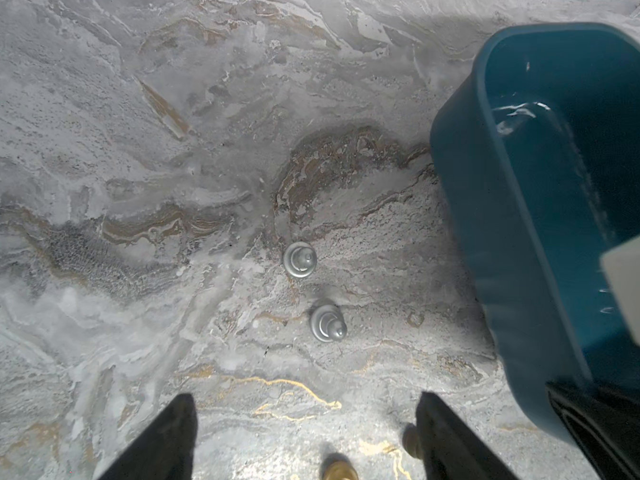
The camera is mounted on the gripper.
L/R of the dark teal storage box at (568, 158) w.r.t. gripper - right
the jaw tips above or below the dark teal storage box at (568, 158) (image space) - below
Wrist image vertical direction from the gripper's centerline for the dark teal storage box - up
